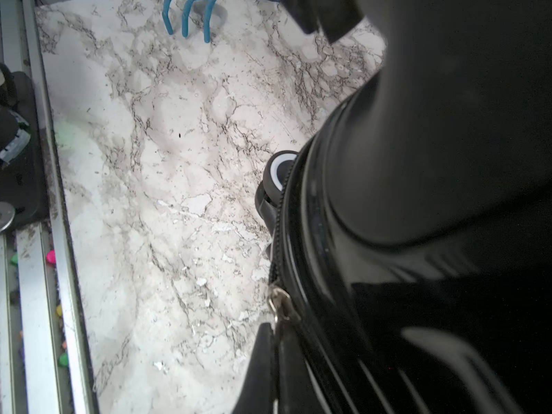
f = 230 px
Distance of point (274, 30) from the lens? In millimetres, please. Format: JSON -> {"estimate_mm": 370}
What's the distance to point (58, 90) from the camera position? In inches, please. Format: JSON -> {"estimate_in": 11.3}
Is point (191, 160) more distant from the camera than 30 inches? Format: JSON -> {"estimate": false}
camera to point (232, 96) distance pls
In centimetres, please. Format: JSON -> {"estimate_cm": 30.6}
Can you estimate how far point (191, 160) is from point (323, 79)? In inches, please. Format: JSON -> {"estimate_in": 8.5}
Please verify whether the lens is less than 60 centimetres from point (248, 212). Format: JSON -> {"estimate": true}
